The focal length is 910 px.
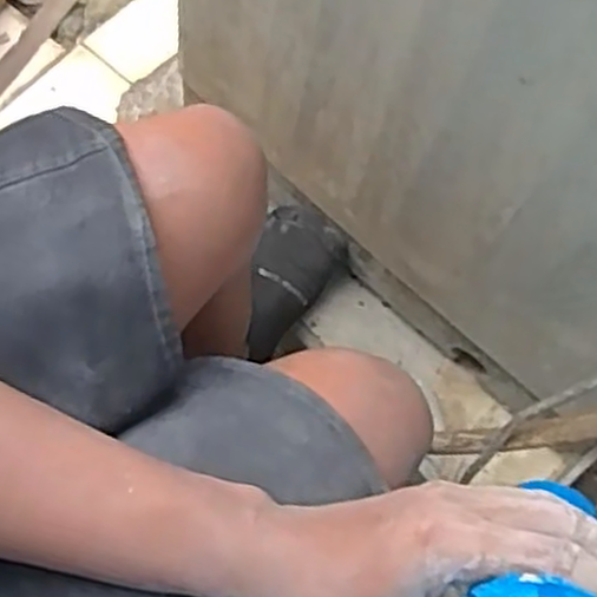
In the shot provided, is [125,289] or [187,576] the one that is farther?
[125,289]

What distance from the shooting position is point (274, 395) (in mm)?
469

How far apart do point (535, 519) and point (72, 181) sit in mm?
259

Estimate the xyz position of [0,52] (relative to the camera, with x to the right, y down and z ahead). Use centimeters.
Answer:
(-39.4, -32.5, 114.8)

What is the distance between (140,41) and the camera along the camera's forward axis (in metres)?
1.173

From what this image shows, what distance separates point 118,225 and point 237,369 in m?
0.111

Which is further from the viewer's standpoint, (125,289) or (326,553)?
(125,289)

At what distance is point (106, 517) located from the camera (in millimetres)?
379

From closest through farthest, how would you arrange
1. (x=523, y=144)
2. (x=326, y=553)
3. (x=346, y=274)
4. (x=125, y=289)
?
(x=326, y=553) → (x=125, y=289) → (x=523, y=144) → (x=346, y=274)

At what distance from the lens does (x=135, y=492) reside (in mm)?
383

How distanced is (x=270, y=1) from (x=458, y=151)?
17.8cm

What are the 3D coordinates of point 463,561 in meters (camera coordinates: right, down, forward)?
(0.062, 0.100, 0.365)

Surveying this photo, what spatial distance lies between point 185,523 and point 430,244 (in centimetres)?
41.9

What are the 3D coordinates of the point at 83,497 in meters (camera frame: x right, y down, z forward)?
(-0.090, 0.083, 0.378)

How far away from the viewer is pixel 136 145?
456 mm

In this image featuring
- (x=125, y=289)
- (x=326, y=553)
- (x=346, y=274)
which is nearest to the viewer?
(x=326, y=553)

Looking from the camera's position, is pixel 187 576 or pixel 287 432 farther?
pixel 287 432

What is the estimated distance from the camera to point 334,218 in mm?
849

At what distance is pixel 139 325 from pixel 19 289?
2.34 inches

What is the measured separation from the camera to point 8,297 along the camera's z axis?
0.419m

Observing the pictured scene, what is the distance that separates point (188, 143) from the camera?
463mm

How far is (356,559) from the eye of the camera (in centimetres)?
37.9

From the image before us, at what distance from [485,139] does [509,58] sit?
77mm
